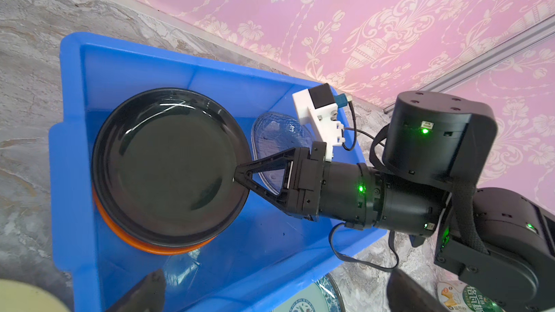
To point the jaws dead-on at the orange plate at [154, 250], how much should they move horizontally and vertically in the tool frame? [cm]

left 11.2 centimetres; down 8.6 centimetres

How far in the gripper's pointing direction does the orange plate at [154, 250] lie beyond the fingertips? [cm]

9.3 centimetres

